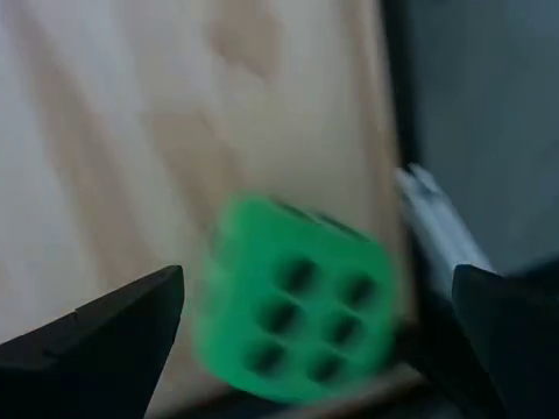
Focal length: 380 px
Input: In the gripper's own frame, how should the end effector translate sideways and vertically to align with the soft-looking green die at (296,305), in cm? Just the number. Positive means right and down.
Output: -0.7, 3.4
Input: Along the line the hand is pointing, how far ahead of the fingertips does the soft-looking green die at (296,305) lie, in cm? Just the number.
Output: 3.7
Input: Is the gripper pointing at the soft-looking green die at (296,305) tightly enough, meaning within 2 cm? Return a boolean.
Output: False
